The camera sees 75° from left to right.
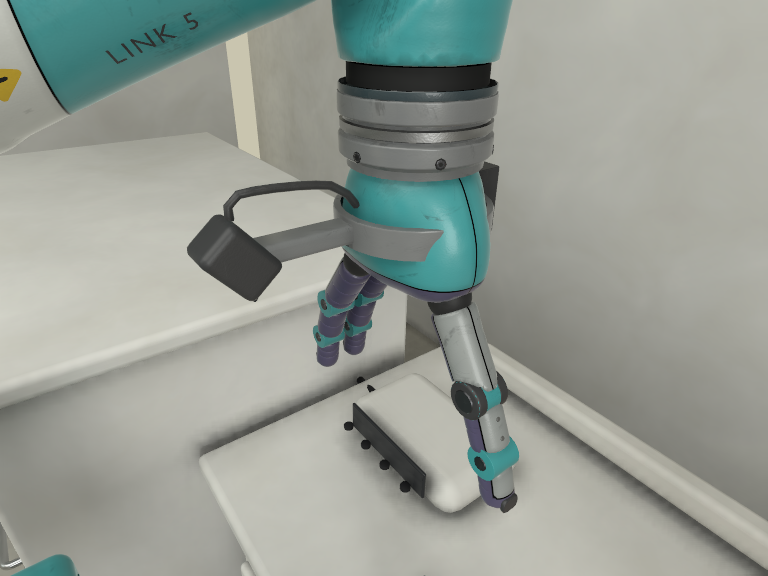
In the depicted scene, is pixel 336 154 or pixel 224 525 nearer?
pixel 224 525

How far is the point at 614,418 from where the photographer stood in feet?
5.808

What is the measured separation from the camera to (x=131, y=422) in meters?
0.747

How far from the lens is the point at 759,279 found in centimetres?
128.8

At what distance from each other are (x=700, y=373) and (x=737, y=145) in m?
0.652

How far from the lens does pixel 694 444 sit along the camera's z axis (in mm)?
1556

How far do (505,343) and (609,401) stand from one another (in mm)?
475

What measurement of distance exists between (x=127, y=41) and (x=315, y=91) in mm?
2833

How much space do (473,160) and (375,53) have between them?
0.048 metres

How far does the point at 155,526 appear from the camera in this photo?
0.853 meters

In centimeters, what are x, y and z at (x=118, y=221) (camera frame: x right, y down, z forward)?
(-54.5, -13.7, 103.0)

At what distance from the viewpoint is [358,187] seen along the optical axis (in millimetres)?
190

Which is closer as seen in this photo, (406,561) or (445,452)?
(406,561)

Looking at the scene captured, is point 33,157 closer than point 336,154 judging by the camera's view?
Yes

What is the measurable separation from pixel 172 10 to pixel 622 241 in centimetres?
163.5

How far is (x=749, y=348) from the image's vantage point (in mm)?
1353

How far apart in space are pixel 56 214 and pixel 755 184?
1.620 m

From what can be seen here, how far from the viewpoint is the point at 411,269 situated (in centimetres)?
18.8

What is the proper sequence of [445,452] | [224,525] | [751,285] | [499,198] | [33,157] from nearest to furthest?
[445,452]
[224,525]
[751,285]
[33,157]
[499,198]

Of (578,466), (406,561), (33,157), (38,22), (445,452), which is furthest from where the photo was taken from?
(33,157)

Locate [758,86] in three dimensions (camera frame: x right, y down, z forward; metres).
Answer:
(0.880, -0.473, 1.179)

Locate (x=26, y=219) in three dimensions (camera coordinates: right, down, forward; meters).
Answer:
(-0.735, -0.141, 1.032)

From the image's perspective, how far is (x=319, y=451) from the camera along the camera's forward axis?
0.828 metres
